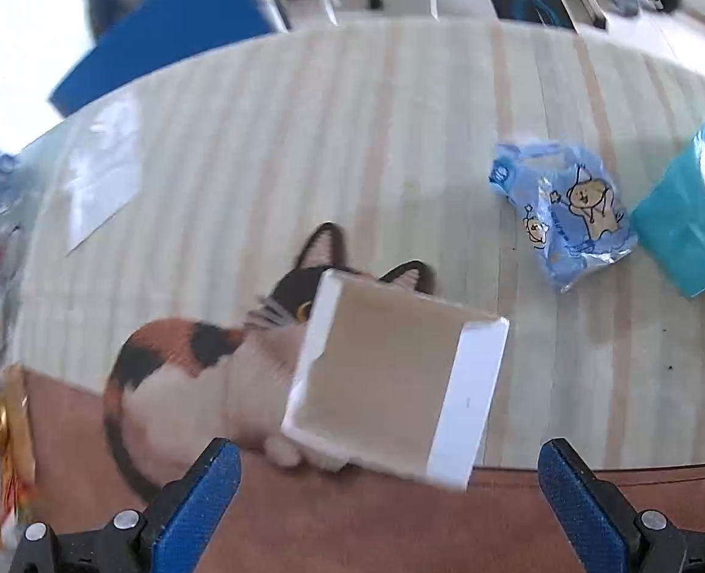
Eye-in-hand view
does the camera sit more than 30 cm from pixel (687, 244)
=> no
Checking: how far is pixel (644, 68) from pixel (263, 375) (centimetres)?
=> Somewhere around 47.2 cm.
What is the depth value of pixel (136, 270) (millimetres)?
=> Maybe 288 mm.
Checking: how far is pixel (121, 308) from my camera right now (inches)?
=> The camera is 11.1 in from pixel (121, 308).
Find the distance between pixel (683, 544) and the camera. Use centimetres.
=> Roughly 4.1 cm from the viewpoint.
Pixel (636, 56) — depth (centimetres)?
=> 26.7 cm.
